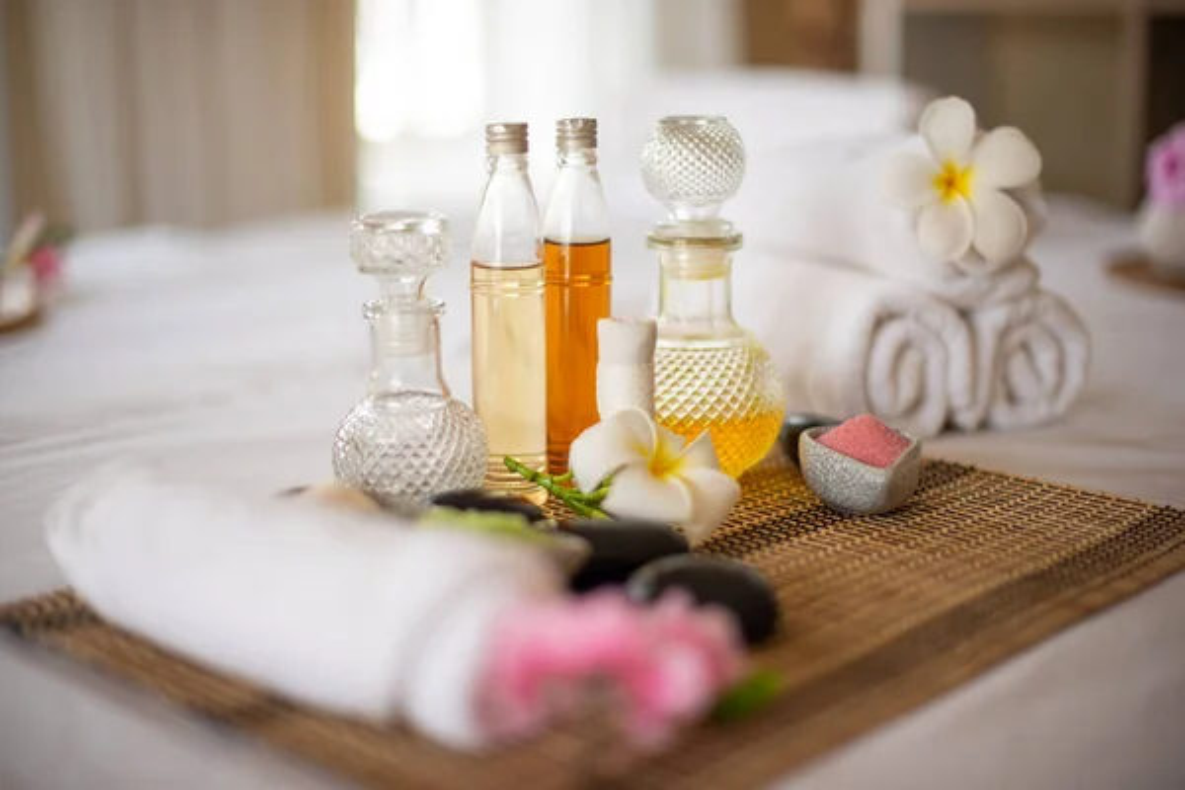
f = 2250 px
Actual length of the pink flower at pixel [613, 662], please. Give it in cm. About 8.3 cm.
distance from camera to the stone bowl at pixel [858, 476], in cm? About 99.2 cm.
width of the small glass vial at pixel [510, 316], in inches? About 1.2 in.
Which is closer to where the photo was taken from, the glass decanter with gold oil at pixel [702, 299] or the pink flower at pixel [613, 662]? The pink flower.
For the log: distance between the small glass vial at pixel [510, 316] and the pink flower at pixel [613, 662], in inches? About 12.4 in.
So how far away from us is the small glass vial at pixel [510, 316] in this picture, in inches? About 39.5 in.
